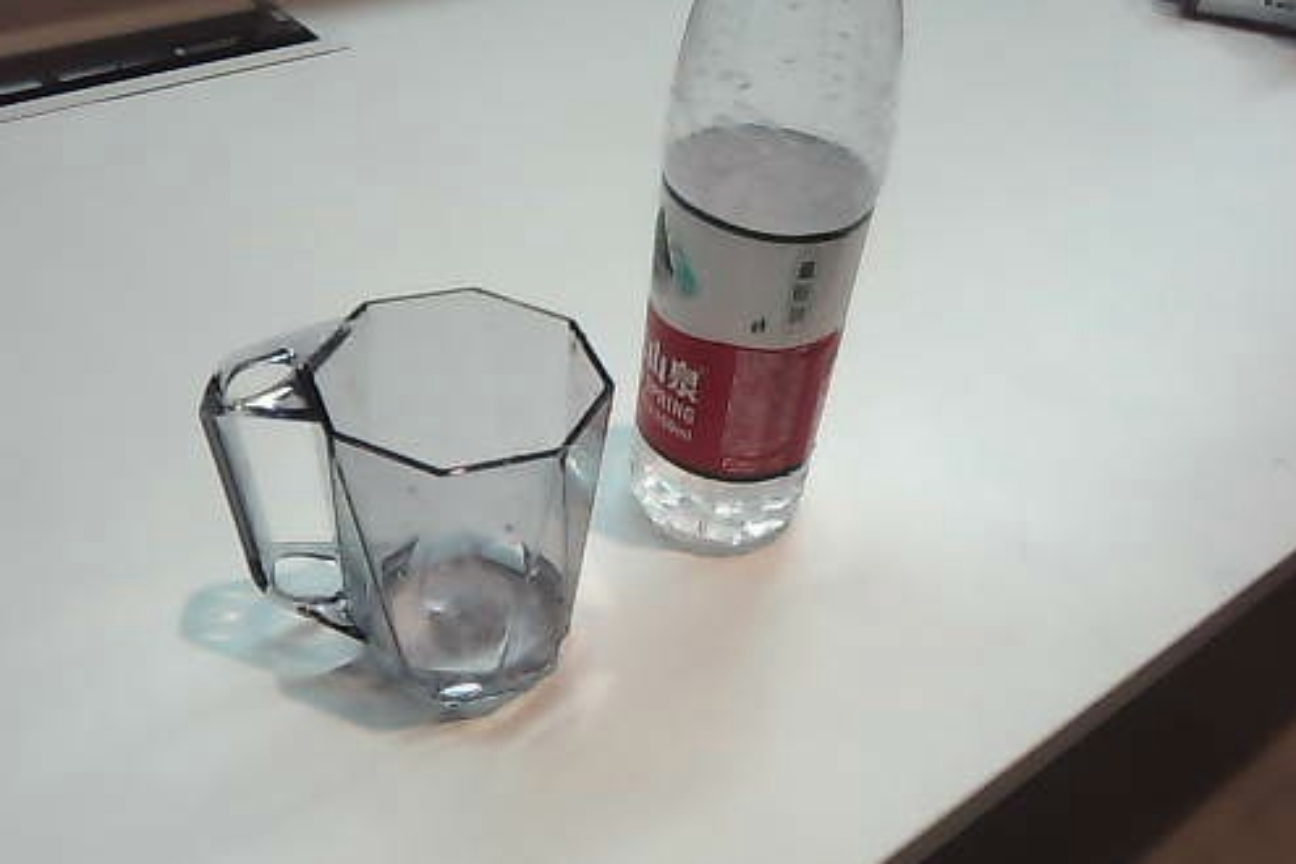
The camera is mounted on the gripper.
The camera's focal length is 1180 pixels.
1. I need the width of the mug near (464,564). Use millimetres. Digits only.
104
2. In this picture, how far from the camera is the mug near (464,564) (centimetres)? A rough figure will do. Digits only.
32
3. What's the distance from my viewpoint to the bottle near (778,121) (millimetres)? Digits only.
315
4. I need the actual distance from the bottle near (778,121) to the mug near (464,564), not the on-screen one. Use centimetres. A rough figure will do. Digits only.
14
